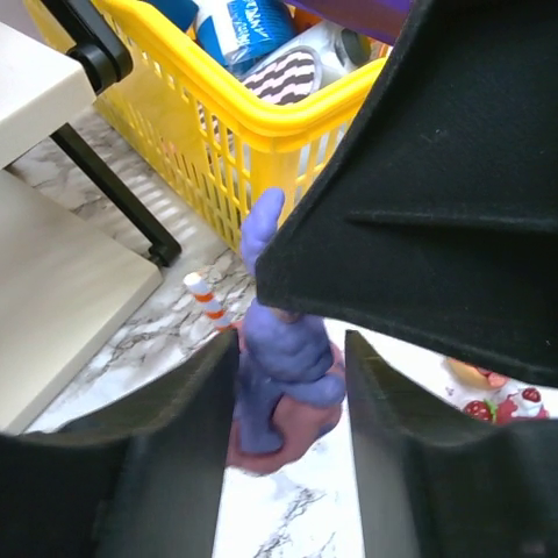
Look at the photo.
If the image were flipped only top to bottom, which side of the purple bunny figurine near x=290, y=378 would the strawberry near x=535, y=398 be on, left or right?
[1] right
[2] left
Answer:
1
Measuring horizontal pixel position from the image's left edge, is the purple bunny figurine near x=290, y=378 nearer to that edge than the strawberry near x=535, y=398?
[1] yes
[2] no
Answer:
1
